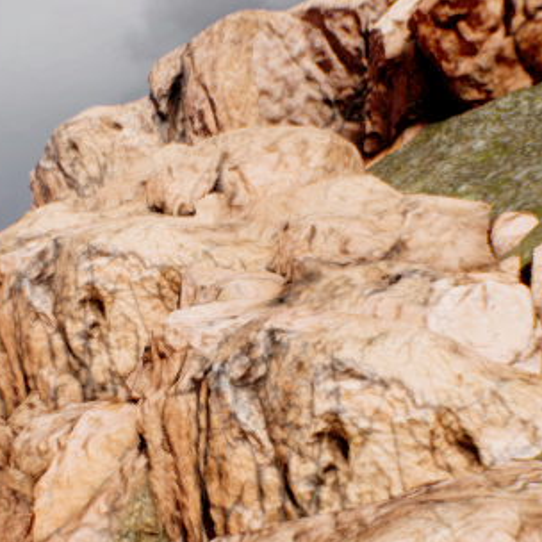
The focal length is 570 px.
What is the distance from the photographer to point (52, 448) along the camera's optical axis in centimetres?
3057

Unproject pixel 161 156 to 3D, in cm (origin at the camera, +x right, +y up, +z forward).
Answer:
(-1311, 1301, 6743)

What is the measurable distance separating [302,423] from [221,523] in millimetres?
5538

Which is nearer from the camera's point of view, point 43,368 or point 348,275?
point 348,275

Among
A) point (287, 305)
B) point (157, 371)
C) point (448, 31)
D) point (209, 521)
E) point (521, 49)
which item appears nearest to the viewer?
point (209, 521)

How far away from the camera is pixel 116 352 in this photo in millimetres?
40897

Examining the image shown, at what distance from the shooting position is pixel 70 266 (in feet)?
139

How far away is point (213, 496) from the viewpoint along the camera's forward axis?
22.4 metres

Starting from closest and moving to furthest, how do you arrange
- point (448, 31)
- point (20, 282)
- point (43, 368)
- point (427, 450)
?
point (427, 450) → point (43, 368) → point (20, 282) → point (448, 31)

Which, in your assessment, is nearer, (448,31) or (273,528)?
(273,528)

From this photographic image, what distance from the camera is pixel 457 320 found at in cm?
2536

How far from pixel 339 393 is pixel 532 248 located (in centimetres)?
1586

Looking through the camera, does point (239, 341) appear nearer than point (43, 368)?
Yes

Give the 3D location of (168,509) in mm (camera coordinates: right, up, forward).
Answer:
(-4794, -11105, 24974)

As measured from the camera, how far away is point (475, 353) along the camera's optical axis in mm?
24340

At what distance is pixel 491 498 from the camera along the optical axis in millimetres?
6133

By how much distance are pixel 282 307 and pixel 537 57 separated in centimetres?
3376

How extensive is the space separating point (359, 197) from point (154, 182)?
23592 millimetres

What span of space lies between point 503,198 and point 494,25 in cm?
2239

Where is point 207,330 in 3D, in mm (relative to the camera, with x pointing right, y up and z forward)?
(-3113, -2940, 26840)

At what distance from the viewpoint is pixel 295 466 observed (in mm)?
20613

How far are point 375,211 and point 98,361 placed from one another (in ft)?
73.6

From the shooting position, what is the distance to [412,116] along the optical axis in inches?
2487
